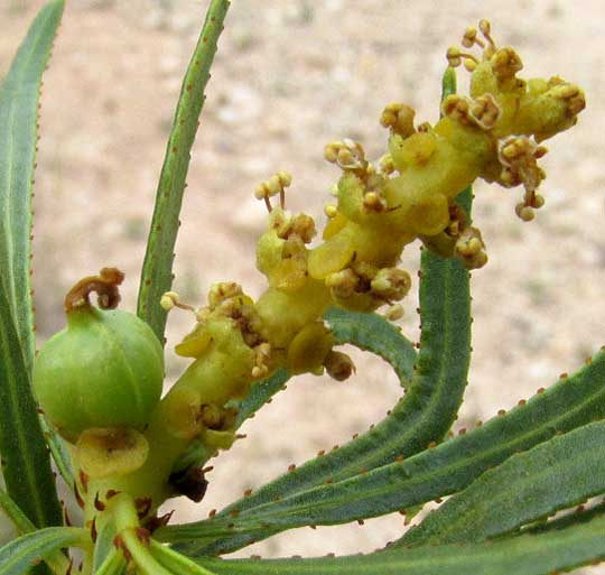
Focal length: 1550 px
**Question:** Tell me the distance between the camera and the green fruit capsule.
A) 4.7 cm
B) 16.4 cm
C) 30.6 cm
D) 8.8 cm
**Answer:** D

